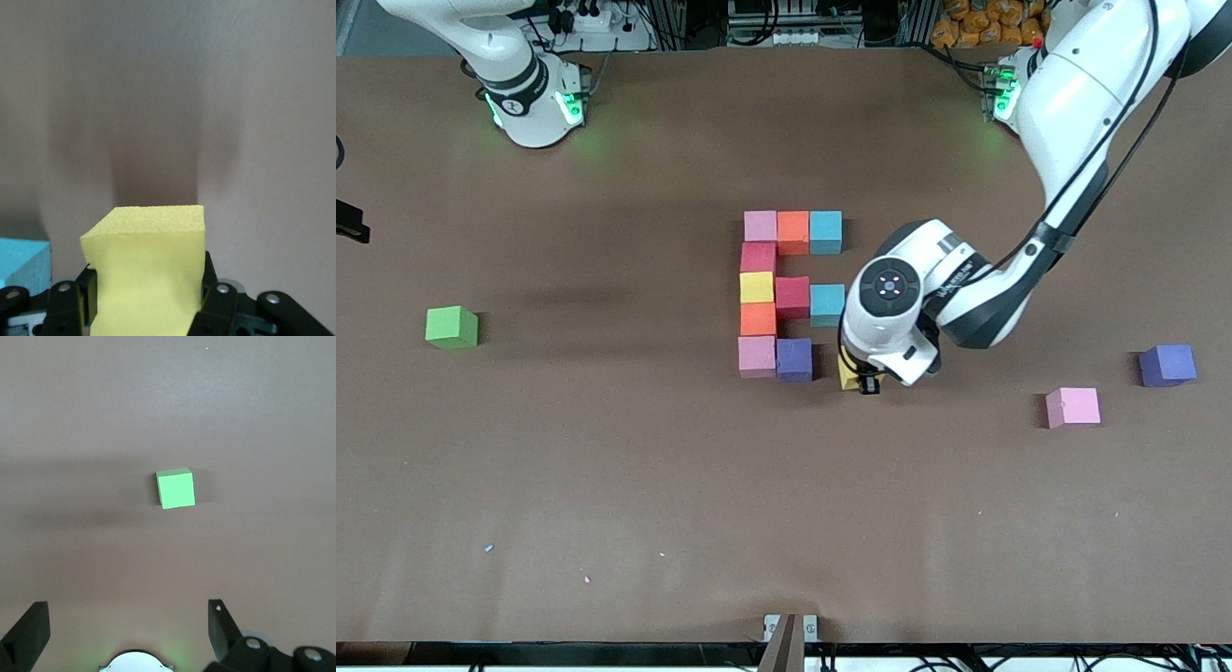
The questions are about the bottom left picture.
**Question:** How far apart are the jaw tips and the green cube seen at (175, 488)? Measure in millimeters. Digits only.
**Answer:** 332

